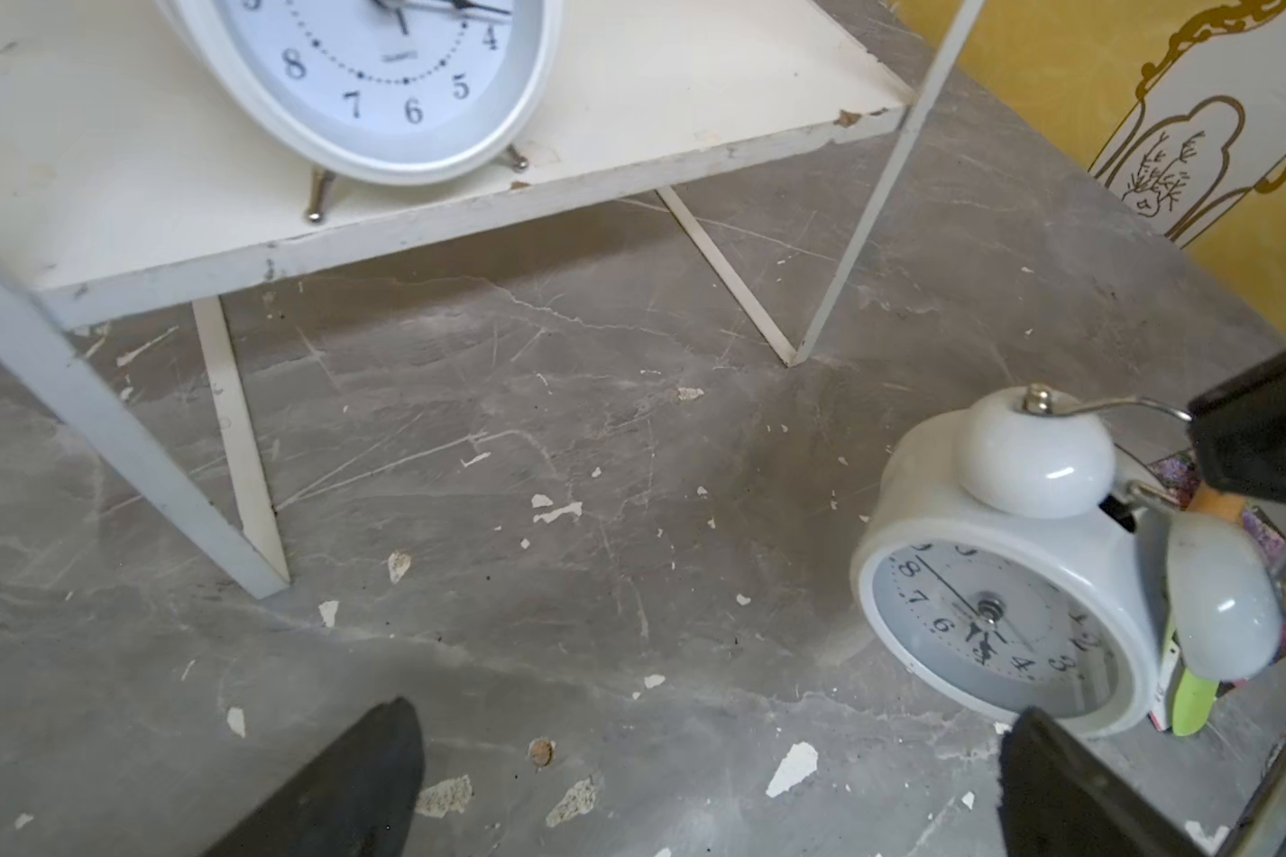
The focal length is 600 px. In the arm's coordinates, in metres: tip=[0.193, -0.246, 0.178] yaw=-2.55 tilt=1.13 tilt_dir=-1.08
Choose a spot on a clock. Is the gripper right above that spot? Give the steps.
Clock: pixel (971, 630)
Where the gripper would land: (603, 826)
Error right in the image ~ 0.102 m
Error up in the image ~ 0.044 m
Image right, in the arm's axes = (cos(yaw), sin(yaw)) = (cos(-2.55), sin(-2.55)) = (-0.830, -0.558)
Image up, in the arm's axes = (-sin(yaw), cos(yaw)) = (0.558, -0.830)
Move = error right * image right + error up * image up = 0.102 * (-0.830, -0.558) + 0.044 * (0.558, -0.830) = (-0.060, -0.093) m
Target = tip + move = (0.193, -0.246) + (-0.060, -0.093) = (0.133, -0.339) m
Distance to move = sqrt((-0.060)**2 + (-0.093)**2) = 0.111 m
Lined up (within 0.02 m)? 0.111 >= 0.02, so no
